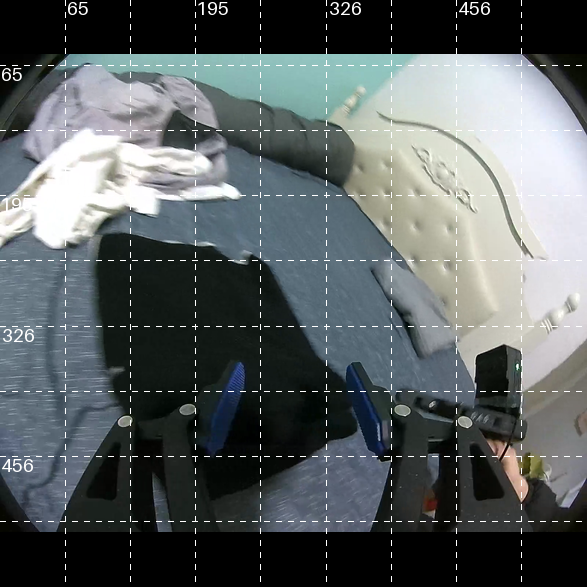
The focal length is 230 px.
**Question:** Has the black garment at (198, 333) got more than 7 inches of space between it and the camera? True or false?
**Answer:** true

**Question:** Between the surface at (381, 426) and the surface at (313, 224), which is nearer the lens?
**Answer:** surface at (381, 426)

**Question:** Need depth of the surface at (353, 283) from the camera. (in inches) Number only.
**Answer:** 20.4

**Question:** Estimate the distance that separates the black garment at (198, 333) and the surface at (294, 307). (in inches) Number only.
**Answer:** 6.8

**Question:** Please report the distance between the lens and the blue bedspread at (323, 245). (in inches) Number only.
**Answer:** 21.6

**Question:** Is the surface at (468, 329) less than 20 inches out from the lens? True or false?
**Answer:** false

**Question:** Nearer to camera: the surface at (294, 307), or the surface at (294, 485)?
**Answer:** surface at (294, 485)

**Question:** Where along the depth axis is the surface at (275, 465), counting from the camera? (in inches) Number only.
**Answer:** 7.7

